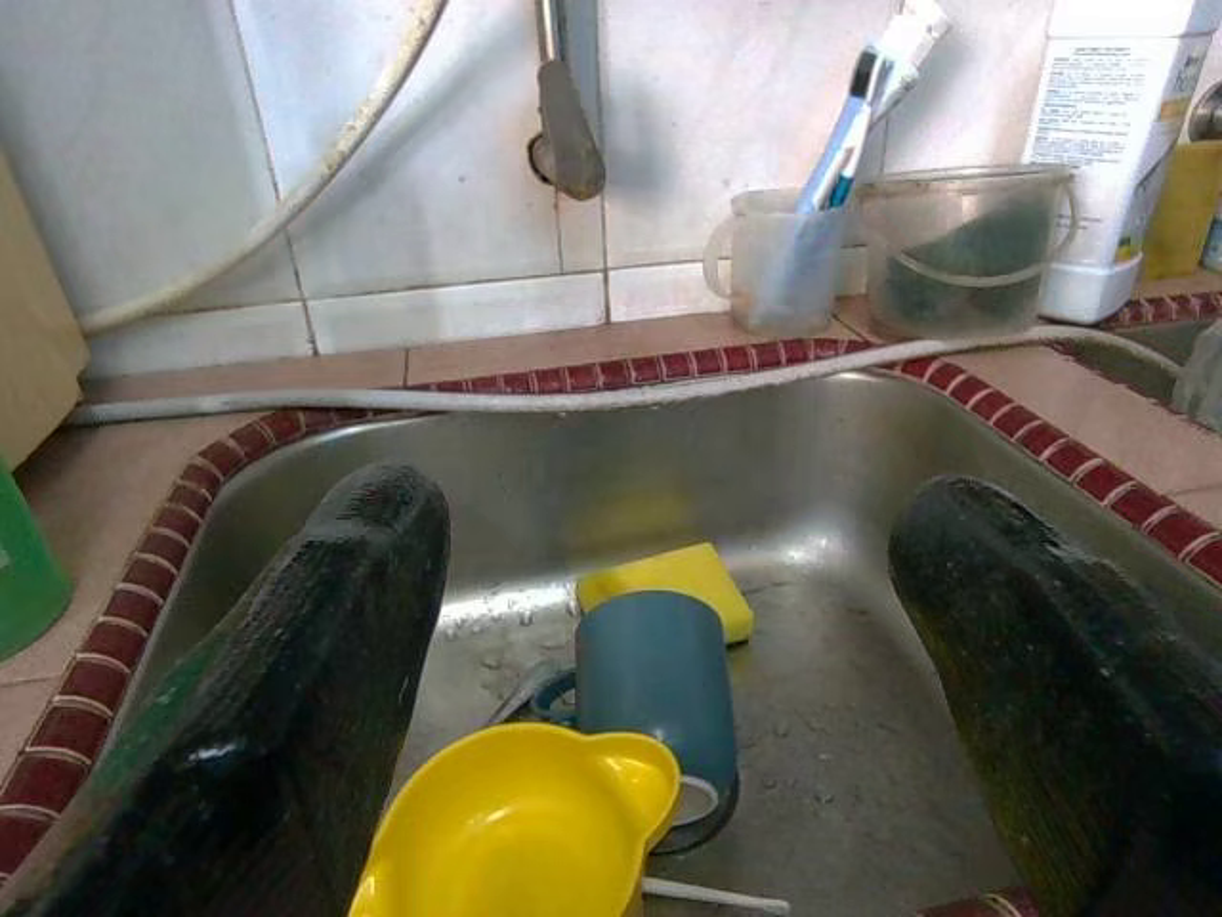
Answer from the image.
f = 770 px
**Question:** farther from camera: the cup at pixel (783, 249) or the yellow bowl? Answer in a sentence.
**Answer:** Out of the cup at pixel (783, 249) and the yellow bowl, the one further from the camera is the cup.

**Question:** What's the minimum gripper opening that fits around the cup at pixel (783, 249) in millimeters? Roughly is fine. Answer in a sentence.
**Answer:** For the cup at pixel (783, 249), the width is 87 millimetres.

